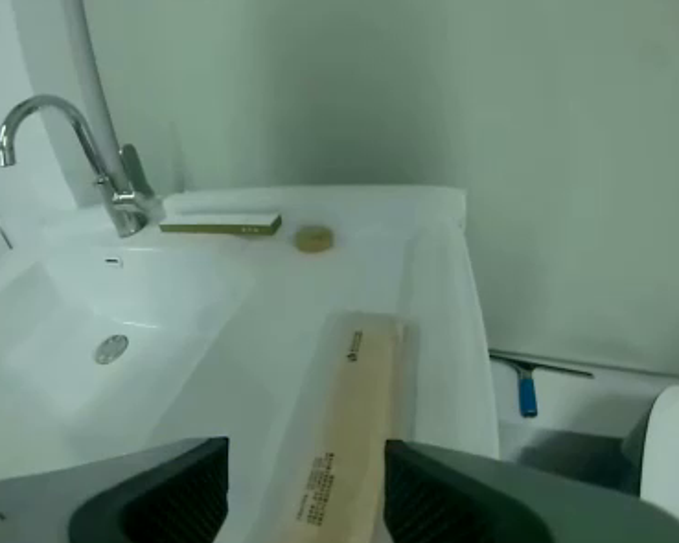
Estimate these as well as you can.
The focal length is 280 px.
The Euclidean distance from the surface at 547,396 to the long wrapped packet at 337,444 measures 634 millimeters.
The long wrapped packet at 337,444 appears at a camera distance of 134 millimeters.
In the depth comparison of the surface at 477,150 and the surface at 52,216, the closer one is the surface at 477,150.
